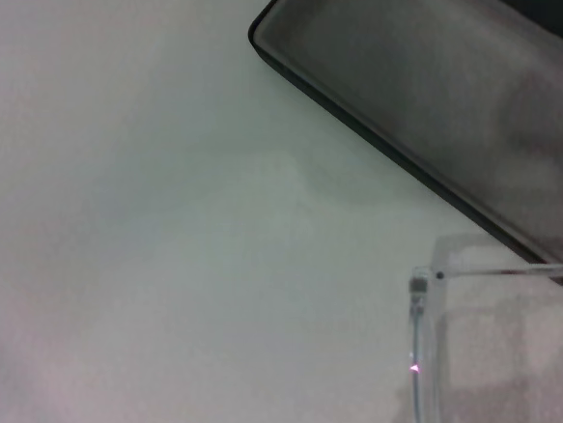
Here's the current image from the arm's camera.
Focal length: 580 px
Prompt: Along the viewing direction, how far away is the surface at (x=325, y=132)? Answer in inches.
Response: 9.4 inches

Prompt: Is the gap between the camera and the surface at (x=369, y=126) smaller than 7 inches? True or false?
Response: false

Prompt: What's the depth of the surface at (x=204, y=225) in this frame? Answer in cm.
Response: 24.4 centimeters

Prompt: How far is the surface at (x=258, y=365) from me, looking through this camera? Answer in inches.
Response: 8.9 inches

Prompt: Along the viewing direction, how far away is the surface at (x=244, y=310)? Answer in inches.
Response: 9.1 inches

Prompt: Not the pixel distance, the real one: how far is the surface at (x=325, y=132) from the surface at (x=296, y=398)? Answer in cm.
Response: 10.4 centimeters

